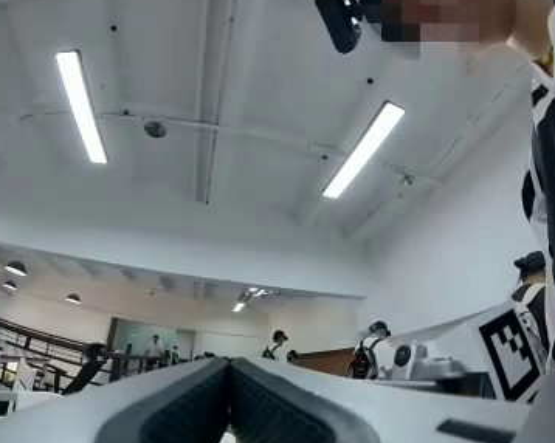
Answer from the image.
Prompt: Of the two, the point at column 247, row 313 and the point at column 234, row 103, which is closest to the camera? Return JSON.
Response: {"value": "point at column 234, row 103"}

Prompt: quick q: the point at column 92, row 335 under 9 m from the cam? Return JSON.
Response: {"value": true}

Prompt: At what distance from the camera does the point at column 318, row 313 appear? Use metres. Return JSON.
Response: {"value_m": 4.93}

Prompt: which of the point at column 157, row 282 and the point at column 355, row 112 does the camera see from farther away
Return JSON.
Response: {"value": "point at column 157, row 282"}

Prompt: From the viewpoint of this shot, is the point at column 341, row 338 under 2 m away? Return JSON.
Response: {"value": false}

